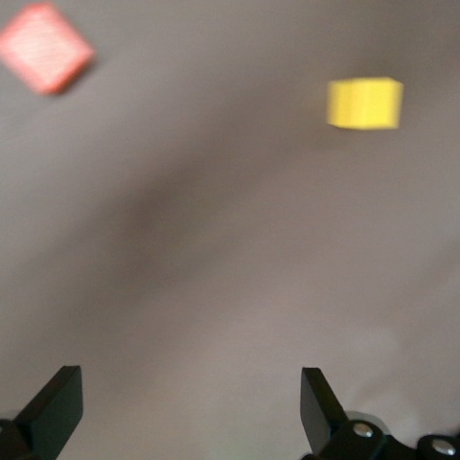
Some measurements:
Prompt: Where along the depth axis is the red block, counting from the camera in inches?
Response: About 11.7 inches.

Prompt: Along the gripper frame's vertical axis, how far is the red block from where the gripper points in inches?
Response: Move 8.0 inches up.

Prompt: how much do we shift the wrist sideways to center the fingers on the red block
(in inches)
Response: About 5.3 inches left.

